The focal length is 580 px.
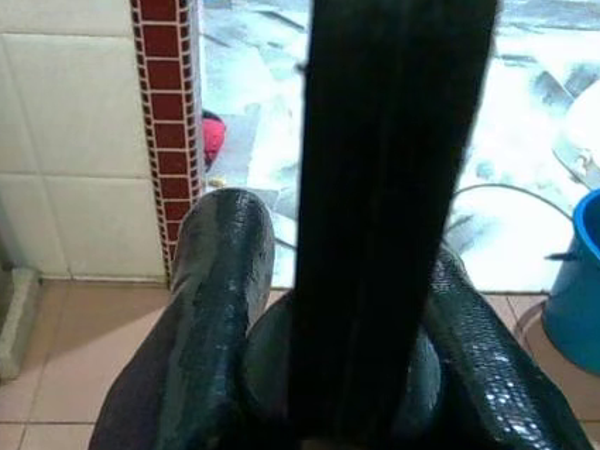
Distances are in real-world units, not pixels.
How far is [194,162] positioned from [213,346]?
0.834m

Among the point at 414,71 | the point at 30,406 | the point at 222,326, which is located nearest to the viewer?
the point at 414,71

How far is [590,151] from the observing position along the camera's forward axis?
53.75 inches

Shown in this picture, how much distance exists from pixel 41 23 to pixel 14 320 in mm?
470

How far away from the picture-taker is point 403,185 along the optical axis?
0.154ft

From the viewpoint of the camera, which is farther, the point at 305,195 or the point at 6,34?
the point at 6,34

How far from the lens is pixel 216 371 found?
6.3 centimetres

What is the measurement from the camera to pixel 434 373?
65 millimetres

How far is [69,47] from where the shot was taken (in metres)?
0.741

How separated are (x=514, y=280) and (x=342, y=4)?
117.0cm

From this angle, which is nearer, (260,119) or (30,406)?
(30,406)

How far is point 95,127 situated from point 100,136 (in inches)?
0.60

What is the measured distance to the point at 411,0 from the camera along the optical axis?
4.2 centimetres

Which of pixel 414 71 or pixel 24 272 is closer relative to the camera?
pixel 414 71

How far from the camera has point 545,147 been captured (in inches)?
58.13

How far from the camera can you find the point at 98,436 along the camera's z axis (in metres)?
0.063

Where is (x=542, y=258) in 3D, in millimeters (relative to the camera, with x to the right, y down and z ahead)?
(490, 69, 1180)

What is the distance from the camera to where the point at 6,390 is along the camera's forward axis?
87.5 centimetres

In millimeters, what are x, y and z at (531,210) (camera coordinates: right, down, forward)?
(509, -31, 1289)

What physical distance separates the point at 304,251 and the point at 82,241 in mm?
1005

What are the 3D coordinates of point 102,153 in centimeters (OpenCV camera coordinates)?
(-29.8, -10.9, 85.6)

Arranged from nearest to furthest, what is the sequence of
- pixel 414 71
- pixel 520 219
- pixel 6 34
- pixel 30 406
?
1. pixel 414 71
2. pixel 6 34
3. pixel 30 406
4. pixel 520 219

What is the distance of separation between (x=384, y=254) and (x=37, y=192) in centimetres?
95.9
